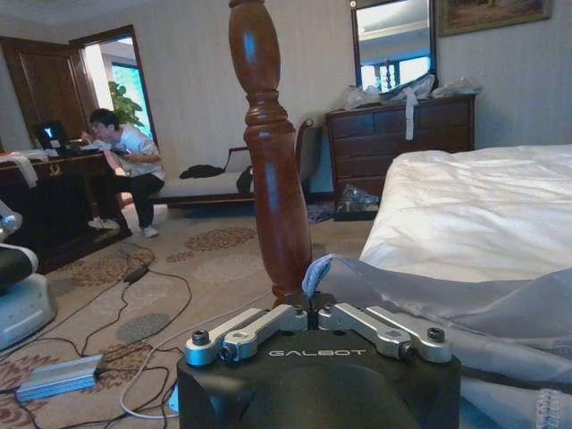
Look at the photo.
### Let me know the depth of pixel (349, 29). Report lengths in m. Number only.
3.22

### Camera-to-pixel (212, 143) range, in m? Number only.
3.97

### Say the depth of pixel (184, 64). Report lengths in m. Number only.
3.80

